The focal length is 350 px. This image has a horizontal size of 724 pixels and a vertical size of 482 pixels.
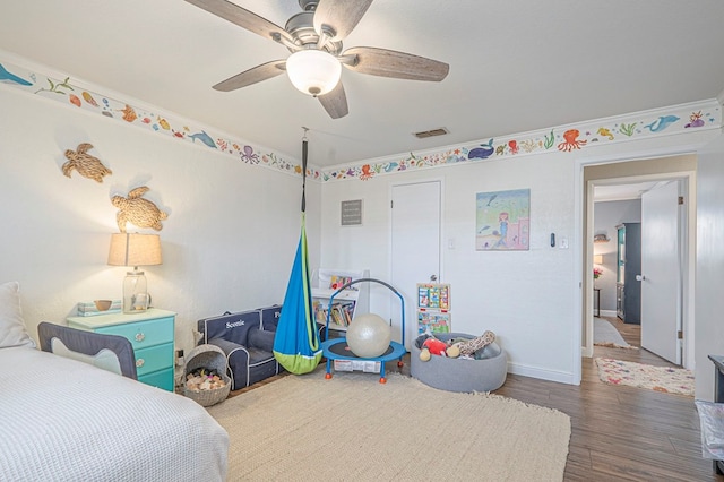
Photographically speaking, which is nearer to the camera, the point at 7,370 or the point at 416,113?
the point at 7,370

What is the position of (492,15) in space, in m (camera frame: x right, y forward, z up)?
(0.64, 1.72, 1.10)

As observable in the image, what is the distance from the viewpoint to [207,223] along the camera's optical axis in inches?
132

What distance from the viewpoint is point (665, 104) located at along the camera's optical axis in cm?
274

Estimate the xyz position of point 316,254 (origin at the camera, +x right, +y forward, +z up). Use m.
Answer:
(-0.62, 4.75, -0.18)

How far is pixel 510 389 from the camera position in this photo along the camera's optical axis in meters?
3.04

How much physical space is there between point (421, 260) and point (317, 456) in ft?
8.03

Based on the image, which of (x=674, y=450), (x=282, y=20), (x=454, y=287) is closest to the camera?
(x=282, y=20)

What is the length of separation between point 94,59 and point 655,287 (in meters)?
5.87

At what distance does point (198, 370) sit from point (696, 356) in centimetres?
376

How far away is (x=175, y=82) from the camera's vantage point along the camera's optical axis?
2.45 m

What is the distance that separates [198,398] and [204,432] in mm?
1647

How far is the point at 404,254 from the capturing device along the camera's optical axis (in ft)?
13.6

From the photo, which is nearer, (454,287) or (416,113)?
(416,113)

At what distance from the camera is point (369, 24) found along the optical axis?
1.80 m

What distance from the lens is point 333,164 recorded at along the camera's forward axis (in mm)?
4648

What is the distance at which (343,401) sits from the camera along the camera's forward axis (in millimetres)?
2740

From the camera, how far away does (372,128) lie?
3312 mm

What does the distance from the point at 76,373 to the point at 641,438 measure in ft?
10.2

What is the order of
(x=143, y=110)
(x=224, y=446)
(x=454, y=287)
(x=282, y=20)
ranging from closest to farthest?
(x=224, y=446)
(x=282, y=20)
(x=143, y=110)
(x=454, y=287)

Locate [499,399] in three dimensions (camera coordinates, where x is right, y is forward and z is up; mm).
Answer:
(1091, 2791, -1262)

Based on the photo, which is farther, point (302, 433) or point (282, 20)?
point (302, 433)

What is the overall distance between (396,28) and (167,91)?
1.78 meters
